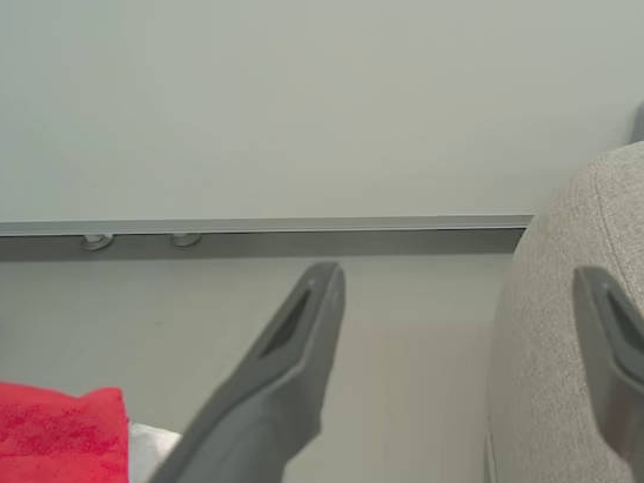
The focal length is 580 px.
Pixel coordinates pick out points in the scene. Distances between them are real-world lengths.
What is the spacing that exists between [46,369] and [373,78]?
1.516ft

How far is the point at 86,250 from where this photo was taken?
816 millimetres

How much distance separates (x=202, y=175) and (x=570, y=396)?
0.512 meters

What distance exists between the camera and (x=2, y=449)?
0.788ft

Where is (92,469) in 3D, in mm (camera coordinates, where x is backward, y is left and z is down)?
(-250, 90, 91)

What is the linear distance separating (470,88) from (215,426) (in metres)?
0.544

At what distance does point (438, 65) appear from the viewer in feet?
1.815

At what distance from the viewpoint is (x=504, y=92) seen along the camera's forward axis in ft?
1.843

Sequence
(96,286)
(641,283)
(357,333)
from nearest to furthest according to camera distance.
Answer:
(641,283), (357,333), (96,286)

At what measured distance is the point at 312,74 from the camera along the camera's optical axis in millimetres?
578

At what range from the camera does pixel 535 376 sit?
28.0 cm

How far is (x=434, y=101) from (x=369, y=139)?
0.265 feet

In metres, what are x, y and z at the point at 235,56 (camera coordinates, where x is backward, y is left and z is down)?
(-0.577, 0.081, -0.178)

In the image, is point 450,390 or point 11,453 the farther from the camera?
point 450,390

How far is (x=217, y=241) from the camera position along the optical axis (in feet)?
2.627

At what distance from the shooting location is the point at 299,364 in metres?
0.086

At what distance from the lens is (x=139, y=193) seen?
0.697m

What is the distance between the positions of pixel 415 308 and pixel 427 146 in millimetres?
189

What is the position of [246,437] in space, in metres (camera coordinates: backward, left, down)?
(-0.076, 0.009, 0.025)

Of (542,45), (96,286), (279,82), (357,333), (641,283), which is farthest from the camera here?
(96,286)

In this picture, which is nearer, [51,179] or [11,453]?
[11,453]

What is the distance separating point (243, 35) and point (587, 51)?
1.082 feet

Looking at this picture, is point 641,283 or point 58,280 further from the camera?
point 58,280
